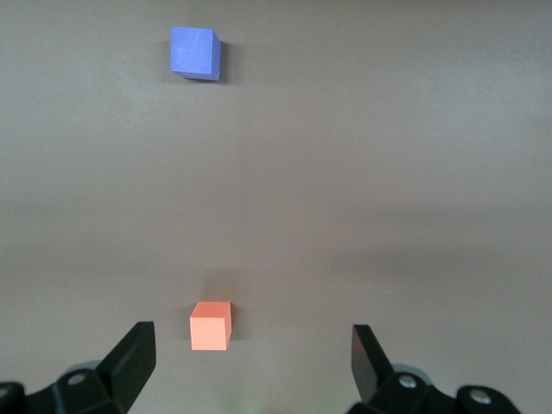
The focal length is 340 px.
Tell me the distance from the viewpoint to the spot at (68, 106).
554 millimeters.

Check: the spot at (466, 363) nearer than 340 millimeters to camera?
No.

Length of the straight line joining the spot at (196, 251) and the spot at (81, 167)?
244 millimeters.

